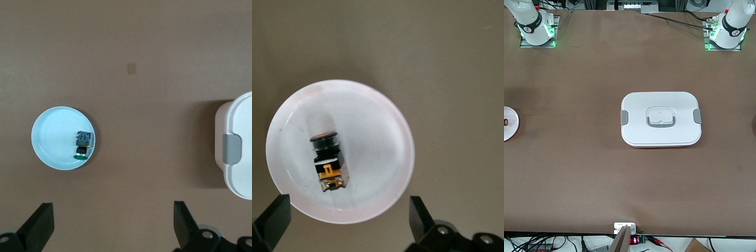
Question: Please tell me the depth of the switch at (329,163) as seen from the camera. (Unit: cm)
Answer: approximately 22.8 cm

Question: What's the depth of the plate at (374,131) in this frame? (Unit: cm)
Answer: approximately 25.8 cm

Question: Please tell me the depth of pixel (483,31) as seen from the camera. (Unit: cm)
Answer: approximately 24.5 cm

Question: Distance of pixel (470,214) from the lens? (Unit: cm)
Answer: approximately 28.4 cm

